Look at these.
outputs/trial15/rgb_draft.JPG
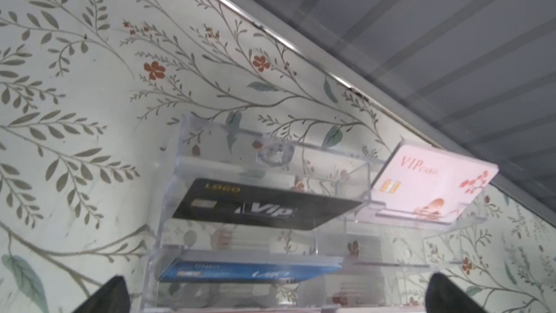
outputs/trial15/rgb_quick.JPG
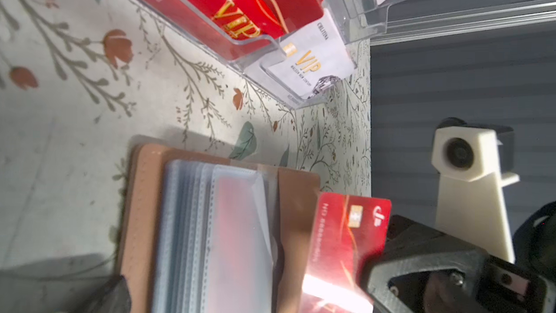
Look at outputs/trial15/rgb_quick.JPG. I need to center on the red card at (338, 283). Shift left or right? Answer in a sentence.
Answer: For the red card at (338, 283), it's right.
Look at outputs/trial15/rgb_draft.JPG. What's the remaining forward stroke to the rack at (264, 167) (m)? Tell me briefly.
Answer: 0.138 m ahead.
